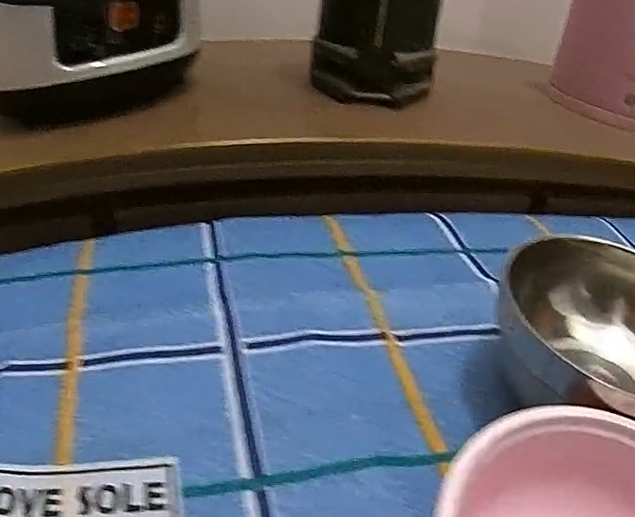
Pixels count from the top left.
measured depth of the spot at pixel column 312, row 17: 72.7 centimetres.
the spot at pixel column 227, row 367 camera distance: 26.3 centimetres.
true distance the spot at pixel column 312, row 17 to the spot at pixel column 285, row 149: 42.1 centimetres.
